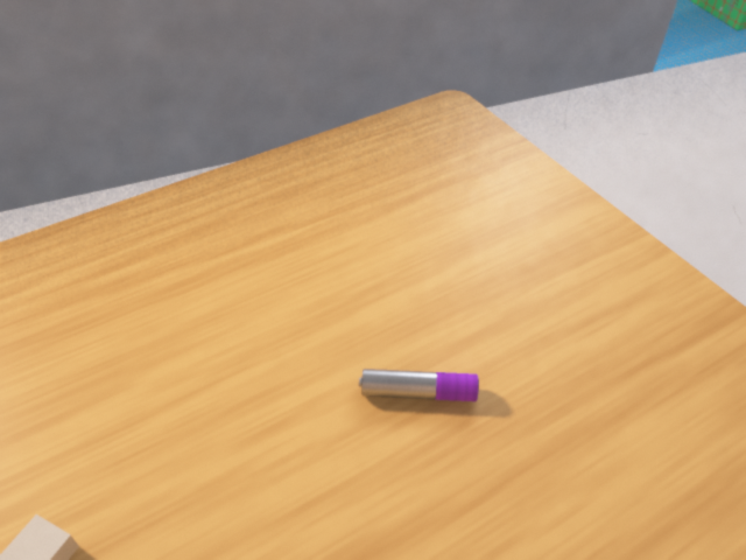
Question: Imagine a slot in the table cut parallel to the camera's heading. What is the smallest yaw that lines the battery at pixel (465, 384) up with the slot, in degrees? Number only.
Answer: 87

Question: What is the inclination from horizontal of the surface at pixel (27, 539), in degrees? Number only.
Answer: 0

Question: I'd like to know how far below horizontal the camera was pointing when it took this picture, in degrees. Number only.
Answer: 47

